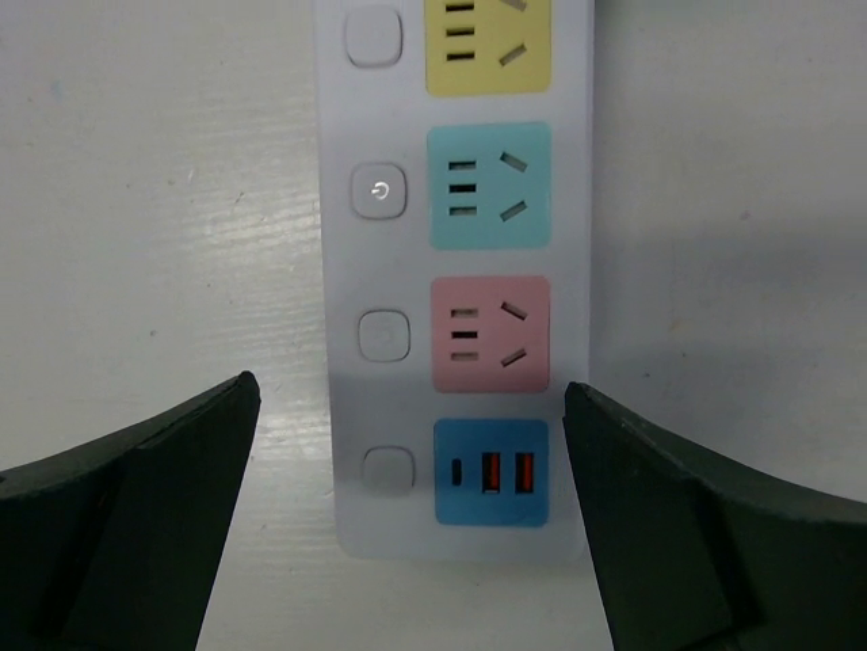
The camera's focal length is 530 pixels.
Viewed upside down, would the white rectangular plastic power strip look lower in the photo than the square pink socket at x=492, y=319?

yes

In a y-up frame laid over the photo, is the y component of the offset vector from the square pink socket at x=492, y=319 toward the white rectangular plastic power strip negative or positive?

positive

